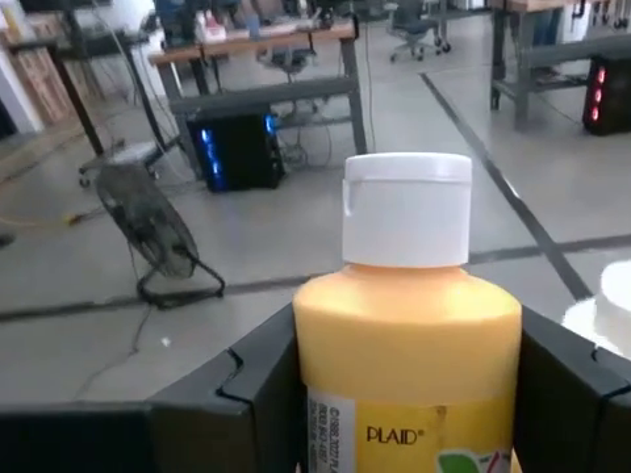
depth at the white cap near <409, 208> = 0.078m
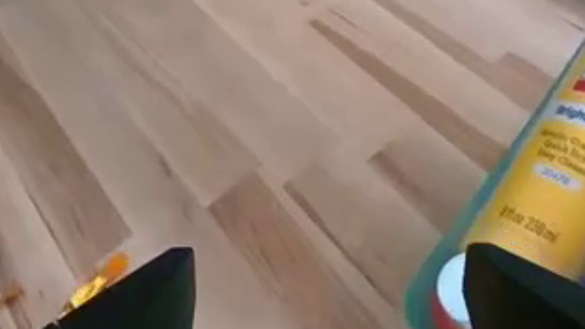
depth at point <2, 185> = 0.417m
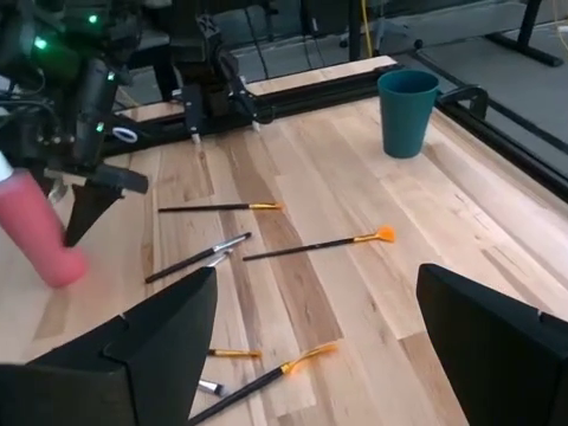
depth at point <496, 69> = 2.703m
